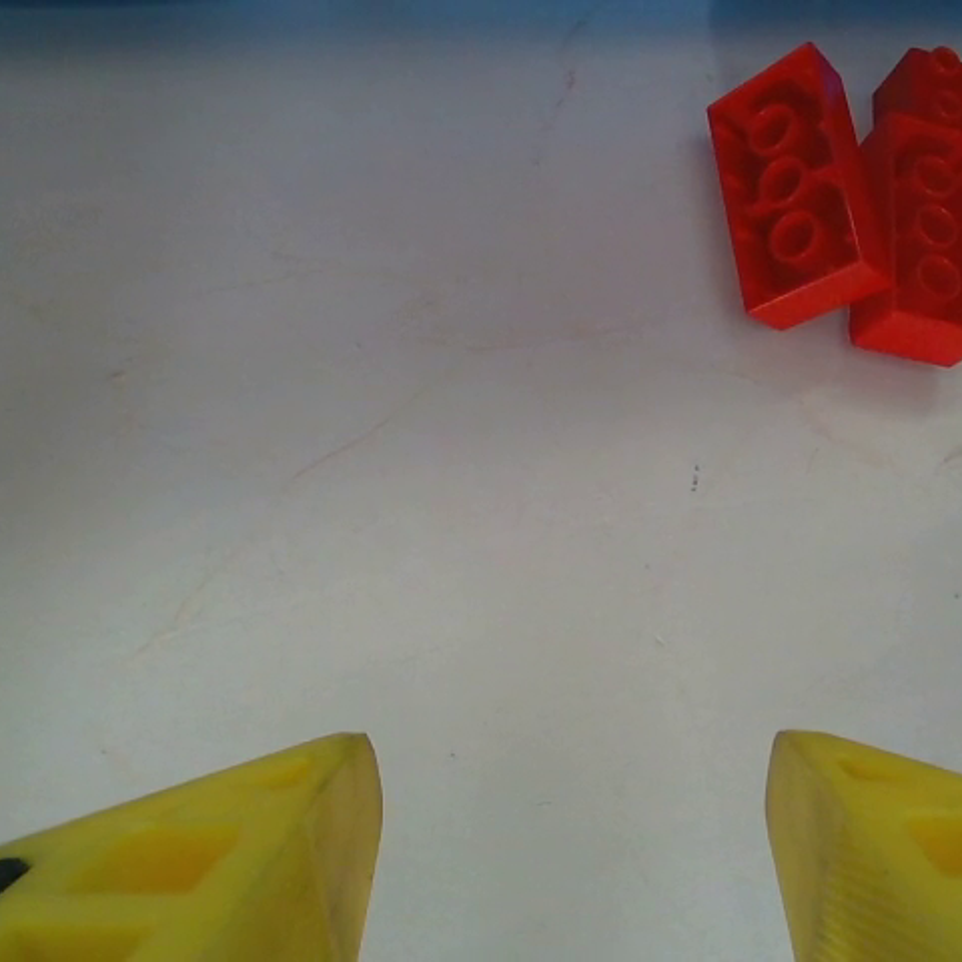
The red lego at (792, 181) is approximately 3 cm in width.
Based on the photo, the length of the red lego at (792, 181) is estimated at 7 cm.
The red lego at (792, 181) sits 20 cm from the camera.
